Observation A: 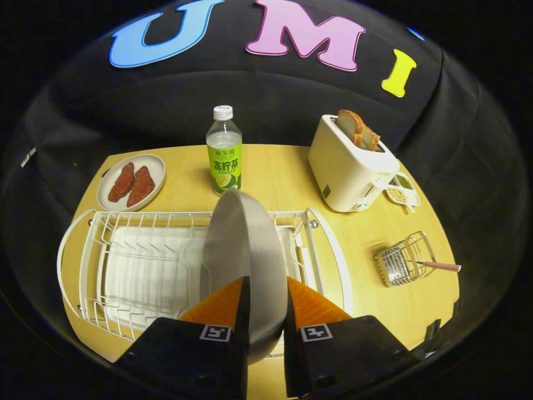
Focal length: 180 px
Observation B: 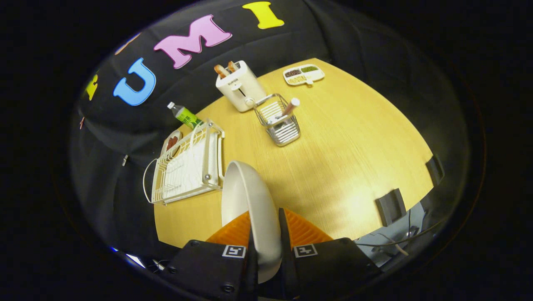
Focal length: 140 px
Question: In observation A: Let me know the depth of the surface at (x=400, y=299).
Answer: 9.9 inches

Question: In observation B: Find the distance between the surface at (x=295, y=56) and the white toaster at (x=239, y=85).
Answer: 21.4 inches

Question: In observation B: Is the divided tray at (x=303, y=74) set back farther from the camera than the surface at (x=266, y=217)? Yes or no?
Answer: Yes

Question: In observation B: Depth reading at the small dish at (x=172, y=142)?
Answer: 24.5 inches

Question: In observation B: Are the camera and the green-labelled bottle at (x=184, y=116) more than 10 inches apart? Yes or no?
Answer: Yes

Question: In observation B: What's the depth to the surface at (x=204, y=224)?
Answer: 12.8 inches

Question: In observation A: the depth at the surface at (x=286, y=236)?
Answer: 12.8 inches

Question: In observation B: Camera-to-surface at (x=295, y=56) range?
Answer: 23.2 inches

